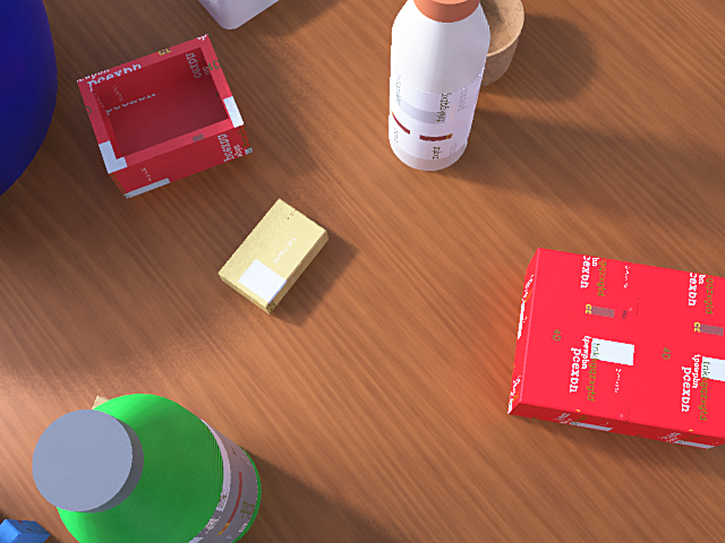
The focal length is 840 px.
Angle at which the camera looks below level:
72°
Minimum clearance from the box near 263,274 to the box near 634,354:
0.110 m
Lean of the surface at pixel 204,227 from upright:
90°
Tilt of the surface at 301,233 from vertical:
90°
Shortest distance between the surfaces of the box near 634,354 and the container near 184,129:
0.170 m
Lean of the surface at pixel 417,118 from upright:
0°
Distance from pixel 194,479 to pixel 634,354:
0.224 m
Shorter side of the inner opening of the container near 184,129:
0.048 m
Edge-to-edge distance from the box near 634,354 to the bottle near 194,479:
0.132 m
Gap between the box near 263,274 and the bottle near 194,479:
0.069 m
